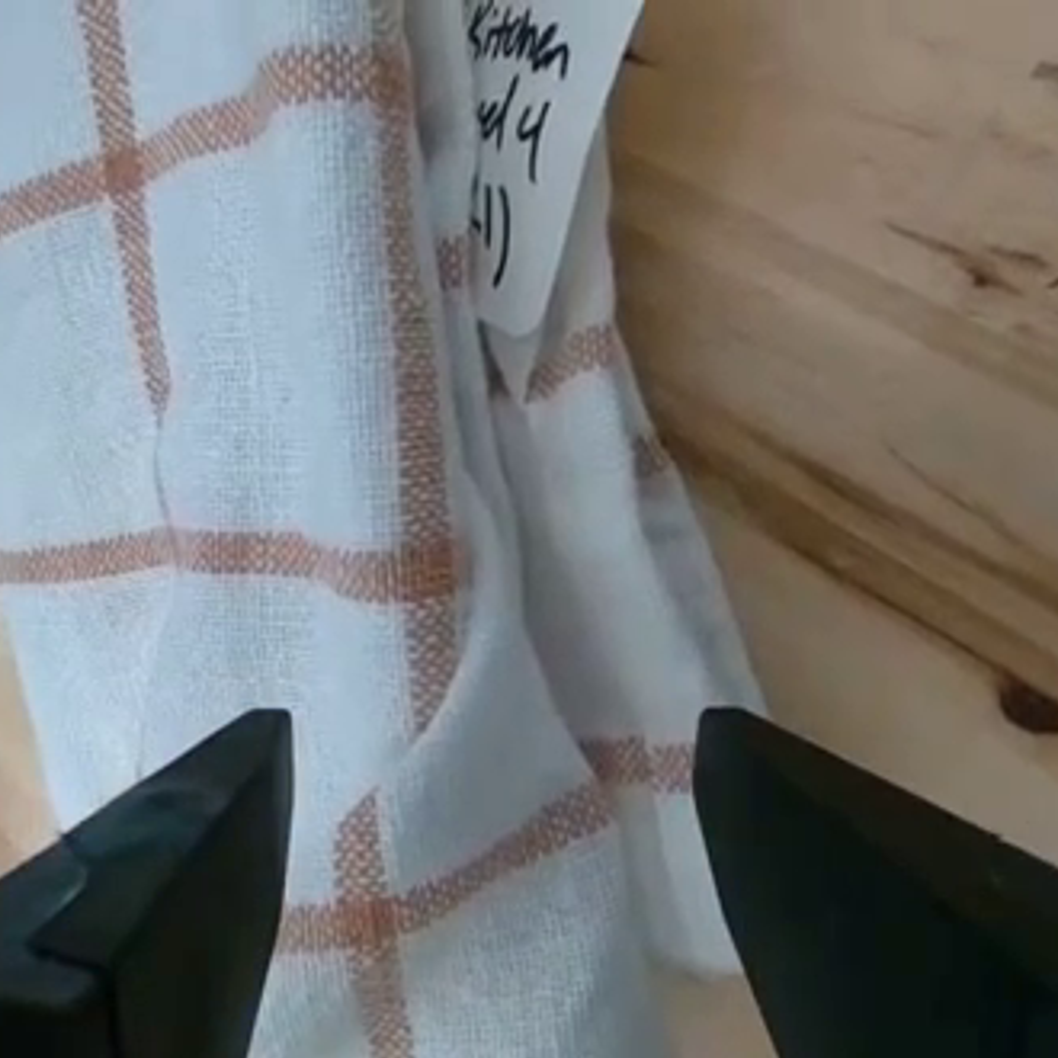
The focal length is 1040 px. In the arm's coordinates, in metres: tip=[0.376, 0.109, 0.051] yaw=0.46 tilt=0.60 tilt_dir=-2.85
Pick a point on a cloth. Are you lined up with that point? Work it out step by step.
Cloth: at (495, 883)
Going straight down, the gripper lands at: (636, 662)
Gap right in the image: about -0.009 m
Gap up in the image: about -0.026 m
Image right, in the arm's axes = (cos(yaw), sin(yaw)) = (cos(0.46), sin(0.46)) = (0.896, 0.444)
Image up, in the arm's axes = (-sin(yaw), cos(yaw)) = (-0.444, 0.896)
Move = gap right * image right + gap up * image up = -0.009 * (0.896, 0.444) + (-0.026) * (-0.444, 0.896) = (0.003, -0.027) m
Goal = tip + move = (0.376, 0.109) + (0.003, -0.027) = (0.379, 0.082) m
Distance to move = sqrt(0.003^2 + (-0.027)^2) = 0.027 m
Lined up (within 0.02 m)? 0.027 >= 0.02, so no
